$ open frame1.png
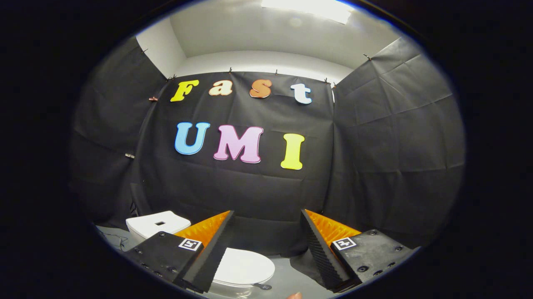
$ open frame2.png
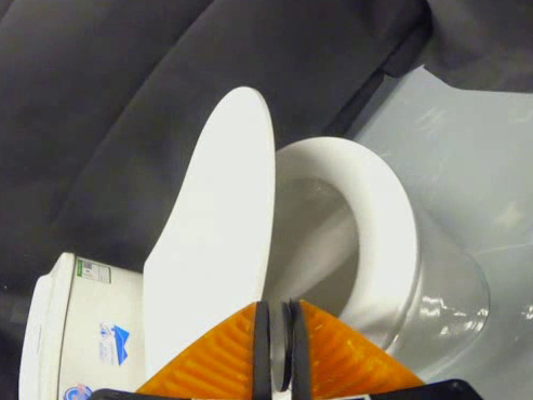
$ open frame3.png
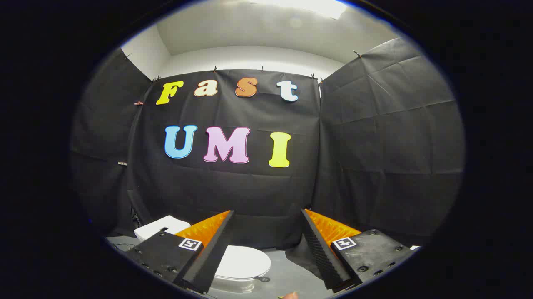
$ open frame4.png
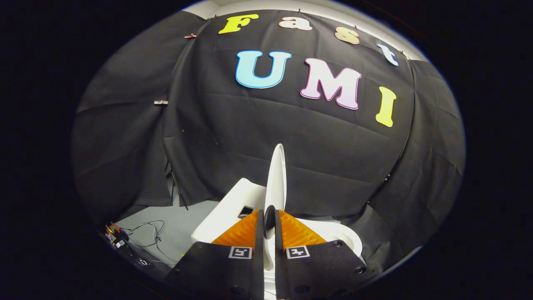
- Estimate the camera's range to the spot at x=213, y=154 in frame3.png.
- 99.5 centimeters from the camera.
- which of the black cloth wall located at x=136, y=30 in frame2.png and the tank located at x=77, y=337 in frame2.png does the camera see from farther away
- It would be the black cloth wall.
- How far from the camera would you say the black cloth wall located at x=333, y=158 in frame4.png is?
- Depth: 82.8 centimeters.
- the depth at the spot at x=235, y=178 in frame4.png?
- Around 104.5 centimeters.
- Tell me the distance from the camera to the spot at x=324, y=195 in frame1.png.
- 98.8 centimeters or so.
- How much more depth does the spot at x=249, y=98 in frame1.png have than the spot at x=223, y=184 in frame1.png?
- 15.1 centimeters, approximately.
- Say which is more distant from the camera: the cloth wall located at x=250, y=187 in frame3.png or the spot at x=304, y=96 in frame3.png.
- That's the spot at x=304, y=96 in frame3.png.
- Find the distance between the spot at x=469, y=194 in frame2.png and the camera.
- That's 73.7 centimeters.
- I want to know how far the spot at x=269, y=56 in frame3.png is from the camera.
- Its depth is about 143.2 centimeters.
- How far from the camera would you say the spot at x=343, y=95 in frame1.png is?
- About 101.0 centimeters.
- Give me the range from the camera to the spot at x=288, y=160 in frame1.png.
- Roughly 101.7 centimeters from the viewpoint.
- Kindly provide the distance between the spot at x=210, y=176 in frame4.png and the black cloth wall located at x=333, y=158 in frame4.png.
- The distance is about 100.3 centimeters.
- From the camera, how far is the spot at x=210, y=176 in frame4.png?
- Looks like 108.9 centimeters.
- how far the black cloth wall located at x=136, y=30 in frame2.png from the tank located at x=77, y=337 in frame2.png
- Just about 72.0 centimeters.
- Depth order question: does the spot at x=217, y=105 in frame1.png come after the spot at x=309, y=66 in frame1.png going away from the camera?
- No
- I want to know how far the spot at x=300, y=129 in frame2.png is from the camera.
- I'd estimate 102.3 centimeters.
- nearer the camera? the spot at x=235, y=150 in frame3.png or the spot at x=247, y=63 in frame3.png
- The spot at x=235, y=150 in frame3.png is in front.
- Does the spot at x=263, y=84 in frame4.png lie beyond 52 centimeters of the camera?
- Yes
